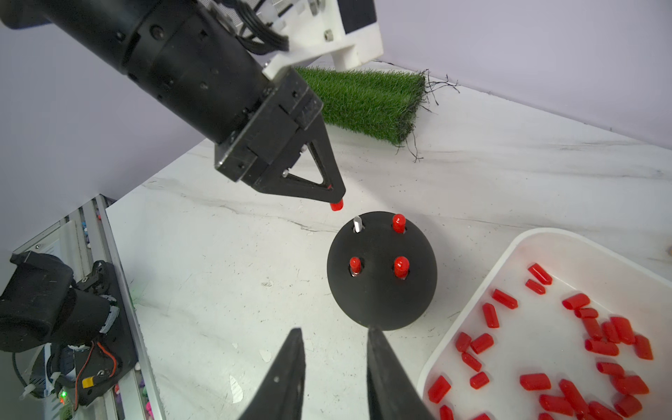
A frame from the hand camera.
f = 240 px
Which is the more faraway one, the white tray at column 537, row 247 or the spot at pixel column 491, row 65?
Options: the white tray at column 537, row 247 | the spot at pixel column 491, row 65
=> the spot at pixel column 491, row 65
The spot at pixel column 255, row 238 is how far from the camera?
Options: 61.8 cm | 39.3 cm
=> 39.3 cm
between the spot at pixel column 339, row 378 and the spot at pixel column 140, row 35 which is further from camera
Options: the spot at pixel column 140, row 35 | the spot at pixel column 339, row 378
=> the spot at pixel column 339, row 378
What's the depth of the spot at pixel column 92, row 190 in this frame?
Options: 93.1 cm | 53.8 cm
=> 53.8 cm
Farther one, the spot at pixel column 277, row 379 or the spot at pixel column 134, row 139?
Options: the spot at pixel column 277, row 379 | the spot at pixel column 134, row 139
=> the spot at pixel column 134, row 139
